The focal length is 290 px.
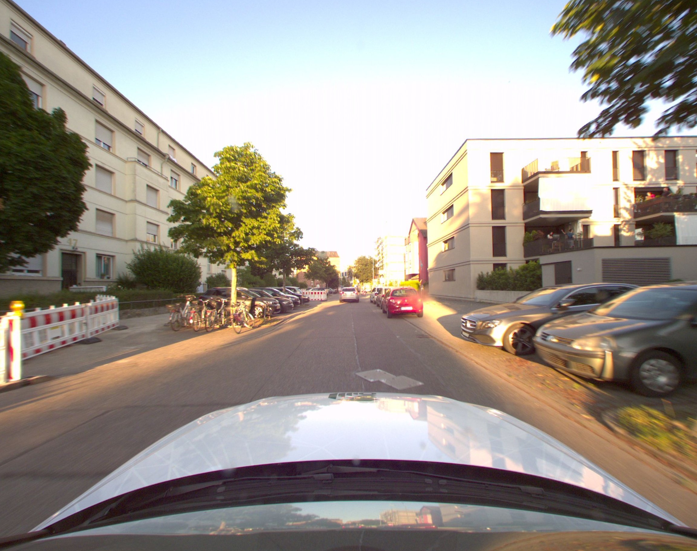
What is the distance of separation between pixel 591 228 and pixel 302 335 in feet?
83.2

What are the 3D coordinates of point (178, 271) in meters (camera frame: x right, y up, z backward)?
(-12.20, 0.27, -21.00)

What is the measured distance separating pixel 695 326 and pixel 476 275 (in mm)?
19611

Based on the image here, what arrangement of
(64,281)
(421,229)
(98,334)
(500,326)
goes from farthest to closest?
(421,229) > (64,281) > (98,334) > (500,326)

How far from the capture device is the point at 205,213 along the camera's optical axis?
1086 cm

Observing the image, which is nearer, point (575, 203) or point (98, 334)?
point (98, 334)

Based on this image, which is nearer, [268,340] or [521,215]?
[268,340]

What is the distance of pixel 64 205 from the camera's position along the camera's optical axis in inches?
424

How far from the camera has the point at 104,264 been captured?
2112cm

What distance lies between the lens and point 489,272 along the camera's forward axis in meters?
22.8

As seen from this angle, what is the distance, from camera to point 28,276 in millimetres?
15670

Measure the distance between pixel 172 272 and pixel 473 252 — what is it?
73.7ft

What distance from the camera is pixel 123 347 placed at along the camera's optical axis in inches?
309

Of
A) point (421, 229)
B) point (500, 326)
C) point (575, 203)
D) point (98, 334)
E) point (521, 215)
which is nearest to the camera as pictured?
point (500, 326)

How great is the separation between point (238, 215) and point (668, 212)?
2918 centimetres

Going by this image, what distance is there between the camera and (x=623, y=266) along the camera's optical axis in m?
12.5

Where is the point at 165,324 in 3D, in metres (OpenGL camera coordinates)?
(-7.31, -1.95, -11.64)

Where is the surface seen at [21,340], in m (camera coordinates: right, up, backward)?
(-5.77, -1.13, -5.15)

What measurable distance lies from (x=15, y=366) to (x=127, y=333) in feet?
17.1

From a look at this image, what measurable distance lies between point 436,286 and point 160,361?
94.4 ft

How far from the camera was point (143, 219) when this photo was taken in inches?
922

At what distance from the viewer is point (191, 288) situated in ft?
74.2

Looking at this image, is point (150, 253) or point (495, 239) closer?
point (150, 253)
